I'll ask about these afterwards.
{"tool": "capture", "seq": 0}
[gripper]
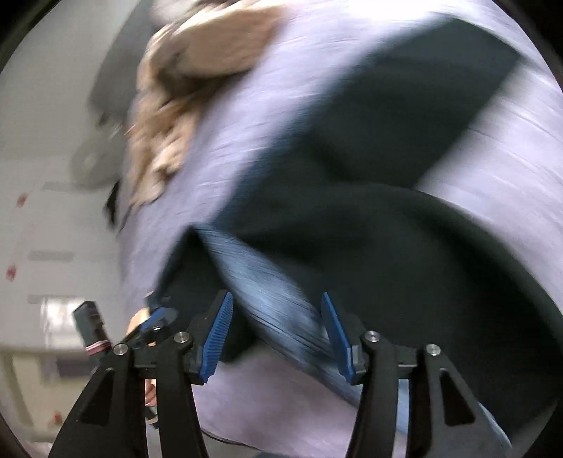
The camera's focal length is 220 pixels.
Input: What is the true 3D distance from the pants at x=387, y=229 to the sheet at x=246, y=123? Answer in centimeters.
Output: 25.2
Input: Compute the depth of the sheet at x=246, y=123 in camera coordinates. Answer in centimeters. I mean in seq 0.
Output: 28.5
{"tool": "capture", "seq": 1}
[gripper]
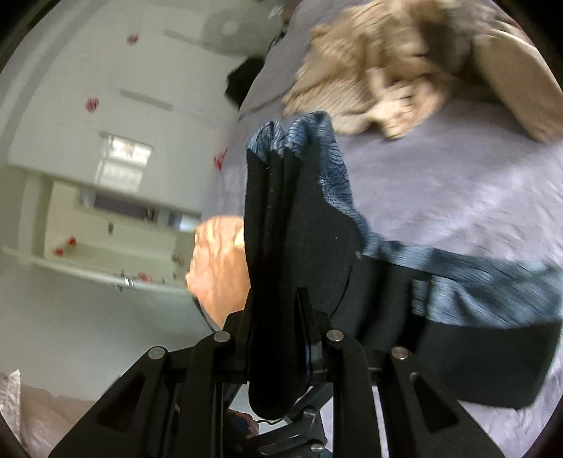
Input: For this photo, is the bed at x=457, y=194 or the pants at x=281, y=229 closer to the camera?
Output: pants
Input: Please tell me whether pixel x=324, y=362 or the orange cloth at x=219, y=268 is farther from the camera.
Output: orange cloth at x=219, y=268
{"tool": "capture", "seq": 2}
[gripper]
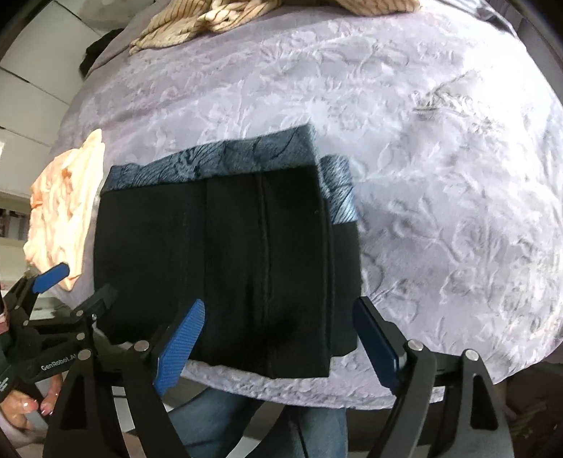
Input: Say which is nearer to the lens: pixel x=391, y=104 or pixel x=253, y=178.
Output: pixel x=253, y=178
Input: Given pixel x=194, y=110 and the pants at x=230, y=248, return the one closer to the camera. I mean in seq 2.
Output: pants at x=230, y=248
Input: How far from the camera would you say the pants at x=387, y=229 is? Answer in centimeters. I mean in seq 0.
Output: 13.9
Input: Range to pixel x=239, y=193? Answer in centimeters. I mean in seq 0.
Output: 27.4
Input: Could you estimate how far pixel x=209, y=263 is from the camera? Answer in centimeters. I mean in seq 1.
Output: 76.4
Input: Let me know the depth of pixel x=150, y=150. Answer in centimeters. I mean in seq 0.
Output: 57.9
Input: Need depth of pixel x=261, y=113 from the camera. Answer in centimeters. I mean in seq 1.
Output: 78.2
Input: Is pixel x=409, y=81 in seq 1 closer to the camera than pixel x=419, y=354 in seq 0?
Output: no
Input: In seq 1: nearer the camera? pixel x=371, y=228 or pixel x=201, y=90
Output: pixel x=371, y=228
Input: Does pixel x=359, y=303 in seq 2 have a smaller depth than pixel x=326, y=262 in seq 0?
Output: yes
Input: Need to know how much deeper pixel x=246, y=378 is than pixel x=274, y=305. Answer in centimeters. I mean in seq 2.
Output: 3.9
